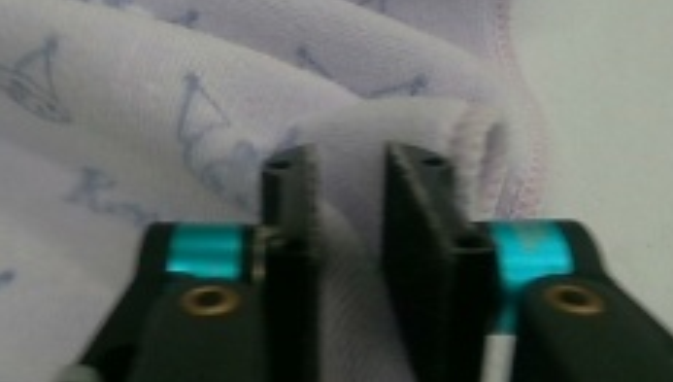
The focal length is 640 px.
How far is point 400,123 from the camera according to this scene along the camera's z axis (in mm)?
106

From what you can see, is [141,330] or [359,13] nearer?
[141,330]

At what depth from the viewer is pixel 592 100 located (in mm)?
158

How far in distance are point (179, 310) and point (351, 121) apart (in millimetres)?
52

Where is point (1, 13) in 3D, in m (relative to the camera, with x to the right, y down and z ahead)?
(-0.067, -0.036, 0.120)

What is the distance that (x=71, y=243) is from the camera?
10.7 centimetres

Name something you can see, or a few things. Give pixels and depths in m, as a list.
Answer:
- cloth [33,48]: 0.117 m

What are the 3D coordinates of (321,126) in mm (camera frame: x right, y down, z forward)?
(-3, -11, 111)

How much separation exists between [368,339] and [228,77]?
0.174 feet

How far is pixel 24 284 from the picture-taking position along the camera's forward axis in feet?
0.331

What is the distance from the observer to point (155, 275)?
77mm

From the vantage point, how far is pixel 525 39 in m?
0.170

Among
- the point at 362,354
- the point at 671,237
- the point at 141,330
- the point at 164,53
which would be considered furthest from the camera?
the point at 671,237

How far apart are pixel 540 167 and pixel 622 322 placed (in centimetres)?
7.6

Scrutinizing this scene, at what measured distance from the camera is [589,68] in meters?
0.165

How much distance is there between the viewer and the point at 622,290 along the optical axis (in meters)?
0.074

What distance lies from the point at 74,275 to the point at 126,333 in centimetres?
4.0

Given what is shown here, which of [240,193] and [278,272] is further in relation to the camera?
[240,193]
